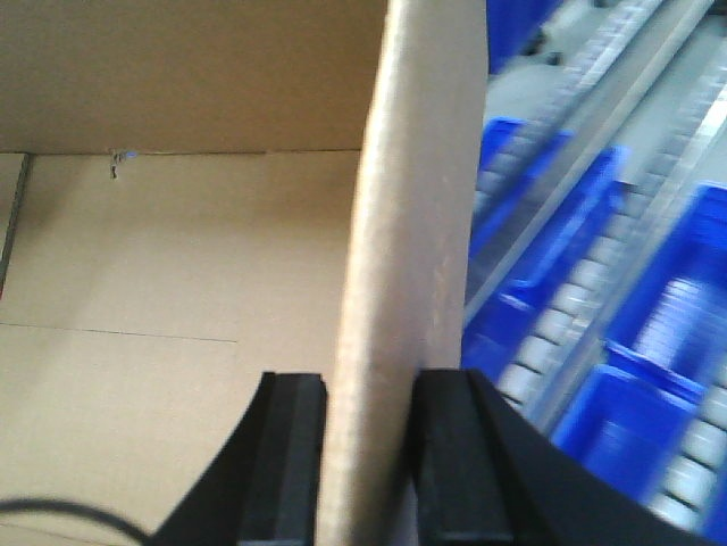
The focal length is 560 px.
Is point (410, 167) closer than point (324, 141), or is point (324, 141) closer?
point (410, 167)

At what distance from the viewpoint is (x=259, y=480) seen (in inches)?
3.08

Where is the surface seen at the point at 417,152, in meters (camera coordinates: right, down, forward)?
(0.011, -0.020, 0.109)

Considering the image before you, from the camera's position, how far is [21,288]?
0.40m

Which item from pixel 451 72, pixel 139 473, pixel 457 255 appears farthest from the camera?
pixel 139 473

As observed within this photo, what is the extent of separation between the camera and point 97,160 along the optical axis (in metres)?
0.41

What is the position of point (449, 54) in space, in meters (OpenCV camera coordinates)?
(0.022, -0.051, 0.144)

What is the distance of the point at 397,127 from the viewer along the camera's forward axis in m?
0.10

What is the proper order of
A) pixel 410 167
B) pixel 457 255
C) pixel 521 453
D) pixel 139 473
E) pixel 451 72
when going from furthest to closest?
1. pixel 139 473
2. pixel 457 255
3. pixel 451 72
4. pixel 410 167
5. pixel 521 453

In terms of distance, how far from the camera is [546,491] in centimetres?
7.2

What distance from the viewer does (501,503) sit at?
0.244 ft

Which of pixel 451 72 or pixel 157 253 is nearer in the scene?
pixel 451 72

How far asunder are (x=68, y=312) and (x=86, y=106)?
138mm

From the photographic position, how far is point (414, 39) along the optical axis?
0.11m

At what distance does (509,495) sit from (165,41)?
260mm

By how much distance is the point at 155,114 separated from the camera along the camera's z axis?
0.34 m

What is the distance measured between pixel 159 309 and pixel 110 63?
150 millimetres

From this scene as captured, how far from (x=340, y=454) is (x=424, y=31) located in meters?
0.08

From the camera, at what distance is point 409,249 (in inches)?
4.12

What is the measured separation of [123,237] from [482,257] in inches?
11.84

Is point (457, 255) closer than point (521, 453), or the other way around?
point (521, 453)

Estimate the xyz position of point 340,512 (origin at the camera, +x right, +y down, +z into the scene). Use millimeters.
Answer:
(-3, 37, 82)

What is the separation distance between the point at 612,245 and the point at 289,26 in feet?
1.45
